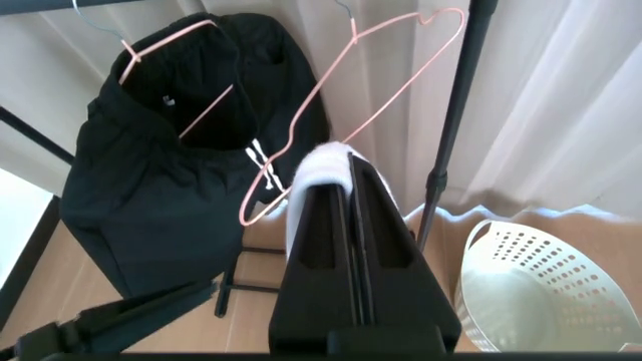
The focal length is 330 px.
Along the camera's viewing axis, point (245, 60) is 570 mm out.
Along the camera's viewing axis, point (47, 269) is 1604 mm out.
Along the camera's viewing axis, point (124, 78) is 476 mm out.
